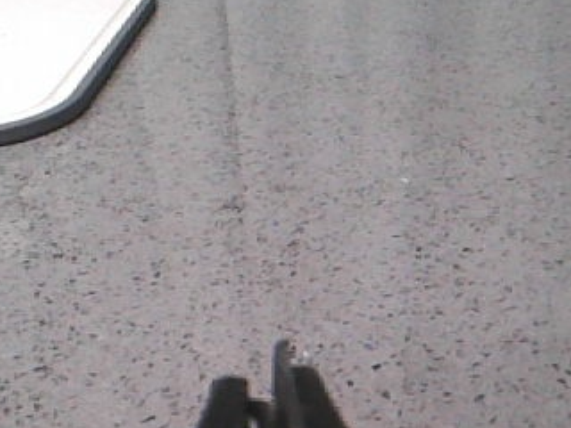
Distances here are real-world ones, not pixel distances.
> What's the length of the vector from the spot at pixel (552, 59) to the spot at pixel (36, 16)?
About 293 mm.
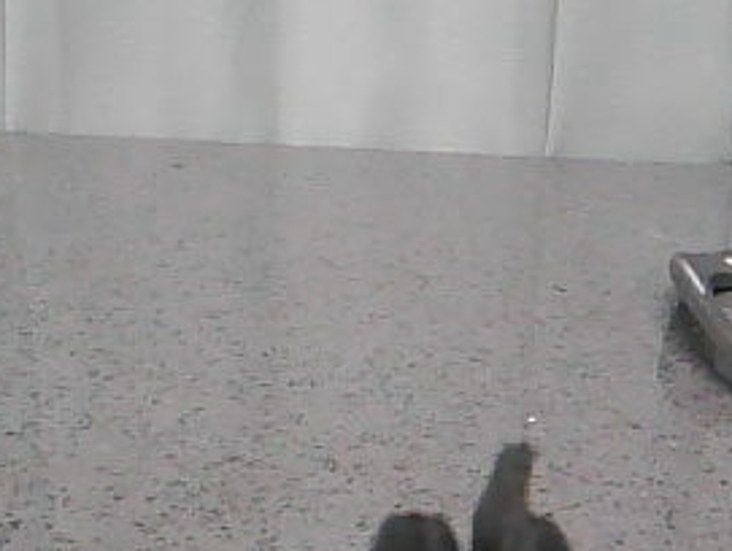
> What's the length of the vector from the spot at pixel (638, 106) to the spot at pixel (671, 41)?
About 41 mm.
